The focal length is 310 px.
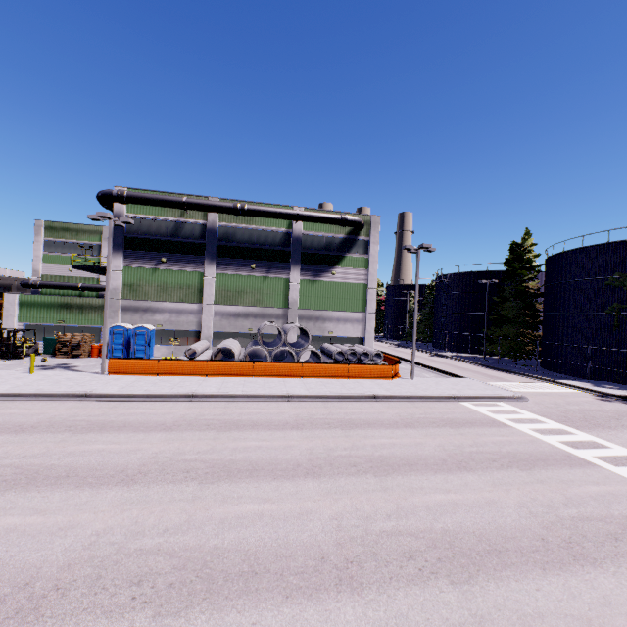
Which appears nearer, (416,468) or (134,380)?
(416,468)

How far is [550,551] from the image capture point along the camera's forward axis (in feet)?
21.7

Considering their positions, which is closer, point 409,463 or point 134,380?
point 409,463

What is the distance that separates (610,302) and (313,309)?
2604 cm

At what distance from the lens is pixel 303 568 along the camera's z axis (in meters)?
5.81

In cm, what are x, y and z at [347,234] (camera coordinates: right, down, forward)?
(343, -801, 3184)

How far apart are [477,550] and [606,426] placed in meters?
14.0

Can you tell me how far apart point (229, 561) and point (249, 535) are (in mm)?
755

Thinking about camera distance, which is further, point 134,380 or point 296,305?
point 296,305

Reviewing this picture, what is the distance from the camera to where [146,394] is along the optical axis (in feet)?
52.2

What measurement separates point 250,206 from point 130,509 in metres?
25.7

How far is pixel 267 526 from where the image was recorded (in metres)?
6.91

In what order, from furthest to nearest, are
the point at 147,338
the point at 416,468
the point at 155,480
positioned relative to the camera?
the point at 147,338 > the point at 416,468 > the point at 155,480

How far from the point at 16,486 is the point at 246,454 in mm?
5833

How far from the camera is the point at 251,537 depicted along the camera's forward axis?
655cm

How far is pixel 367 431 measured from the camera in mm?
12984

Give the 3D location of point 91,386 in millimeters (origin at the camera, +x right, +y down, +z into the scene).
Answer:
(-11878, 3907, 16781)

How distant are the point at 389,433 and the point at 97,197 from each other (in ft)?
98.0

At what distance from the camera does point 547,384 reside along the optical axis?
2564 centimetres

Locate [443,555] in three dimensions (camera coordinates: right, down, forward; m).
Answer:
(2.61, 4.88, 6.31)

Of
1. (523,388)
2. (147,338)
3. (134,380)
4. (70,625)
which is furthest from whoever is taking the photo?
(147,338)

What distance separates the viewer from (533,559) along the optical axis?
633cm

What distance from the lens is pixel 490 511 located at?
7871mm
